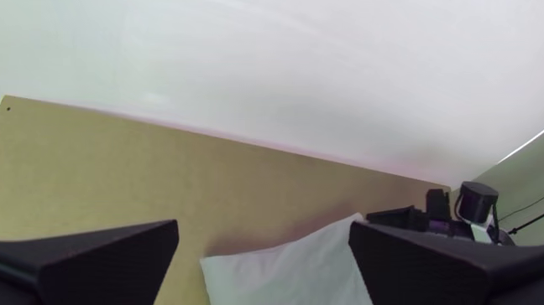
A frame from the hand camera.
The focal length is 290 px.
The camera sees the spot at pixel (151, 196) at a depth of 40.0 cm.
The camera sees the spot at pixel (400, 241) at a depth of 7.3 cm.
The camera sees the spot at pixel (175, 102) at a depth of 44.3 cm.
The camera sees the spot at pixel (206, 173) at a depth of 46.5 cm.
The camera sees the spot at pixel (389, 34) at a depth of 37.0 cm.
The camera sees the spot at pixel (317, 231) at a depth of 48.2 cm.
